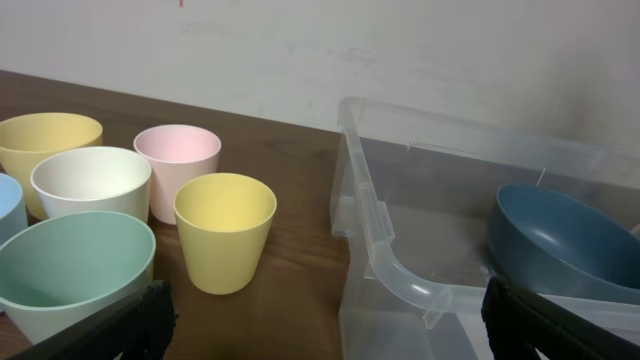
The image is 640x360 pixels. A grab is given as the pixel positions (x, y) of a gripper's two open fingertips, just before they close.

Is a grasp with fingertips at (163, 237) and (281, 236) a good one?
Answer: Yes

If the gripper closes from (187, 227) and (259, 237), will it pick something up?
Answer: No

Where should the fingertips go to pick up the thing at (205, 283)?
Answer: [[166, 225], [279, 226]]

